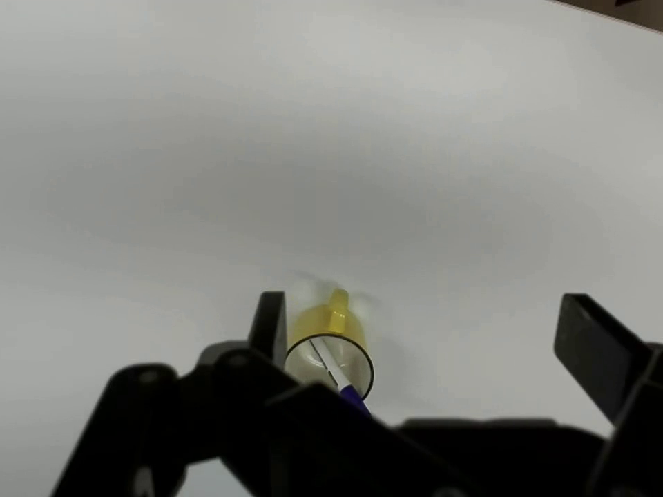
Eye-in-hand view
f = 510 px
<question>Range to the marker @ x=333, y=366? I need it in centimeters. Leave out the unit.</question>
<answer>55.3</answer>
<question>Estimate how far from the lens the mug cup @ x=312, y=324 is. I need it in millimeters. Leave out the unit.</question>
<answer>543</answer>
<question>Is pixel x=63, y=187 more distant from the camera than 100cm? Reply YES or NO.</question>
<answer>NO</answer>
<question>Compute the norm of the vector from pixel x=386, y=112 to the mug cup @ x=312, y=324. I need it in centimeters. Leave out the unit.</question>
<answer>23.6</answer>
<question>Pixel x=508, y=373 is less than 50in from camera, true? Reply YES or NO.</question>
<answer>YES</answer>
